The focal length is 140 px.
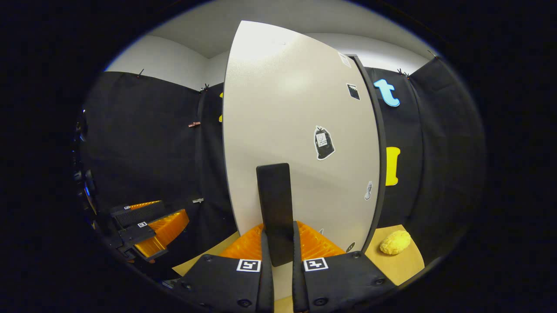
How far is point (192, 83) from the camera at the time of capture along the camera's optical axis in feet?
3.133

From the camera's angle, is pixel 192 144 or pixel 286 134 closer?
pixel 286 134

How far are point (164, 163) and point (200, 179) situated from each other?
13.38 inches

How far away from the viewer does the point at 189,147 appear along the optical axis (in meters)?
0.881

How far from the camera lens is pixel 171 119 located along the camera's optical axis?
83.2 centimetres

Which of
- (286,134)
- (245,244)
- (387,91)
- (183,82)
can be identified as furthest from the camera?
(183,82)

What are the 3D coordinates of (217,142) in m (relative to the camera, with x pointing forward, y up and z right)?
(0.960, 0.144, -0.458)

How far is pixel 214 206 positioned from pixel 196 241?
438 millimetres

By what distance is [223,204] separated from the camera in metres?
0.930

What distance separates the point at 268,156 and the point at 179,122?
3.620ft

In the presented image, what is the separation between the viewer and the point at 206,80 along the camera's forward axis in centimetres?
98.2

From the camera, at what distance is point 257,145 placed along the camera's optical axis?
146 millimetres

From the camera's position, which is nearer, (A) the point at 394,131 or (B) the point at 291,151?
(B) the point at 291,151

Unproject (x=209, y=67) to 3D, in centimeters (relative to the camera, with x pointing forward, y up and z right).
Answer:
(97.4, 104.7, -69.5)

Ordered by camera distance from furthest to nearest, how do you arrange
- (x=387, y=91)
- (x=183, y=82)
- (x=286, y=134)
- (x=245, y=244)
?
(x=183, y=82) → (x=387, y=91) → (x=286, y=134) → (x=245, y=244)

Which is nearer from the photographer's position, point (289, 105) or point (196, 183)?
point (289, 105)

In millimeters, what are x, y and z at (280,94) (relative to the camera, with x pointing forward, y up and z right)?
(159, 93, 1)

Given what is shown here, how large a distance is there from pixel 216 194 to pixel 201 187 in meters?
0.129

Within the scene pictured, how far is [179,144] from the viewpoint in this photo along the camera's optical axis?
33.53 inches

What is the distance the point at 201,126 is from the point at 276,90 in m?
0.998

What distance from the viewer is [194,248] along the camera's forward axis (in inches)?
31.54

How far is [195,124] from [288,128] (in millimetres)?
1022

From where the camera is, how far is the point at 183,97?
0.879 meters
